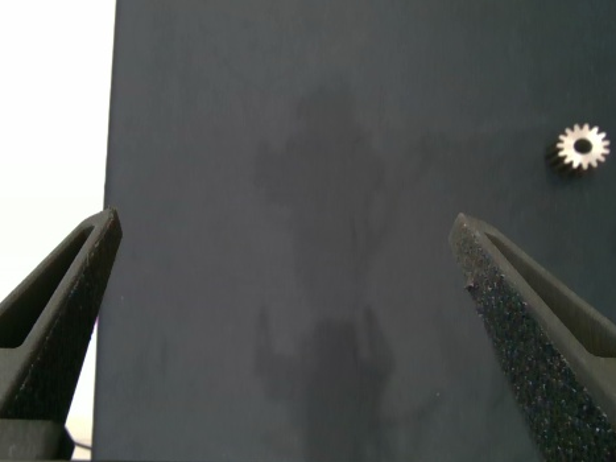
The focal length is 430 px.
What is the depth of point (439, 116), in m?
0.441
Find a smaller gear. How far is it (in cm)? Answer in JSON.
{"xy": [581, 151], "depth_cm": 39.5}
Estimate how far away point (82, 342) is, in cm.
9.5
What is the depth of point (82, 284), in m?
0.095
